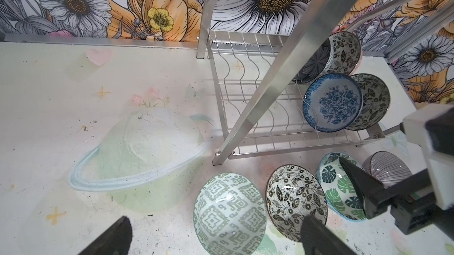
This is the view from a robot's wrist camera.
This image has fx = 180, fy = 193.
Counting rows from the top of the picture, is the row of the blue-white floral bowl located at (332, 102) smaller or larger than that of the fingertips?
smaller
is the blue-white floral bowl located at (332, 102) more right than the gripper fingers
yes
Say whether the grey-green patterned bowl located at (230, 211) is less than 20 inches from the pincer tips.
yes
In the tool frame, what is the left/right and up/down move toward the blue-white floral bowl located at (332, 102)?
10.7 inches to the right / 1.8 inches down
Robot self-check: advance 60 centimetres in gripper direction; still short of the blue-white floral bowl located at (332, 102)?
no
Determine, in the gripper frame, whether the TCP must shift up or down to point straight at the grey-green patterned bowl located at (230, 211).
down
